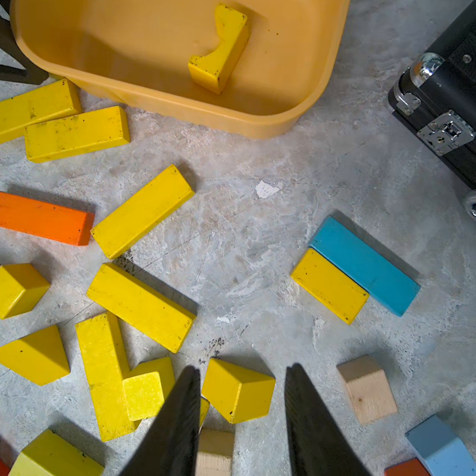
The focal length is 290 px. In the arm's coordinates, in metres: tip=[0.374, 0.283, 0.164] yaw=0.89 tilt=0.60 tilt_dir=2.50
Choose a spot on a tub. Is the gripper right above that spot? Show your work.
Tub: at (267, 124)
Spot straight below the gripper: (240, 304)
Offset right in the picture ≈ 0.019 m
Offset up in the picture ≈ 0.122 m
Picture right, in the arm's axes = (cos(yaw), sin(yaw)) = (cos(0.89), sin(0.89)) = (0.629, 0.777)
Picture up, in the arm's axes = (-sin(yaw), cos(yaw)) = (-0.777, 0.629)
Move = offset right × picture right + offset up × picture up = 0.019 × (0.629, 0.777) + 0.122 × (-0.777, 0.629) = (-0.083, 0.092) m
New position = tip + move = (0.374, 0.283) + (-0.083, 0.092) = (0.291, 0.375) m
Length of the move = √((-0.083)² + 0.092²) = 0.124 m
Lined up (within 0.02 m)? 0.124 ≥ 0.02, so no
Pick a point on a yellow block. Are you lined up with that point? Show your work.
Yellow block: at (238, 391)
Spot straight below the gripper: (240, 304)
Offset right in the picture ≈ 0.000 m
Offset up in the picture ≈ -0.055 m
Picture right, in the arm's axes = (cos(yaw), sin(yaw)) = (cos(0.89), sin(0.89)) = (0.629, 0.777)
Picture up, in the arm's axes = (-sin(yaw), cos(yaw)) = (-0.777, 0.629)
Move = offset right × picture right + offset up × picture up = 0.000 × (0.629, 0.777) + (-0.055) × (-0.777, 0.629) = (0.043, -0.035) m
New position = tip + move = (0.374, 0.283) + (0.043, -0.035) = (0.417, 0.248) m
Length of the move = √(0.043² + (-0.035)²) = 0.055 m
Lined up (within 0.02 m)? 0.055 ≥ 0.02, so no
